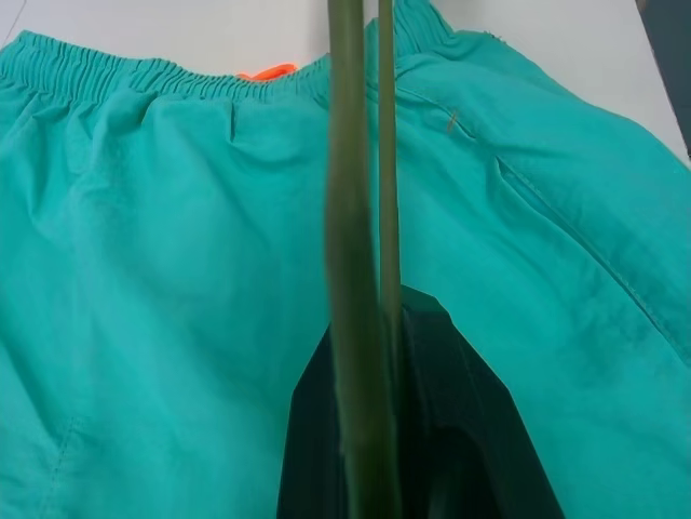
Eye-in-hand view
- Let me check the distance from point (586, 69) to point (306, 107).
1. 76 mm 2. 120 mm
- 2
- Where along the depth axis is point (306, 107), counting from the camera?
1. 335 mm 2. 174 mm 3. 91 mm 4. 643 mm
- 2
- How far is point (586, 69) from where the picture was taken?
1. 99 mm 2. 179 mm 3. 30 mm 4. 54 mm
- 2
